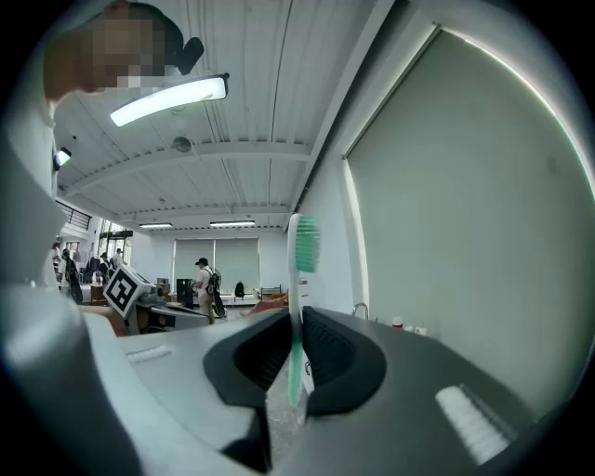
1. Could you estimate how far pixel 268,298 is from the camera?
4.99 m
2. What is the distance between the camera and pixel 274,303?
2.22 m
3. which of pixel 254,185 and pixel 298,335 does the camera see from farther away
pixel 254,185
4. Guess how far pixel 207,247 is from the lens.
4.97 m
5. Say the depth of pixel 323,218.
1.92 m
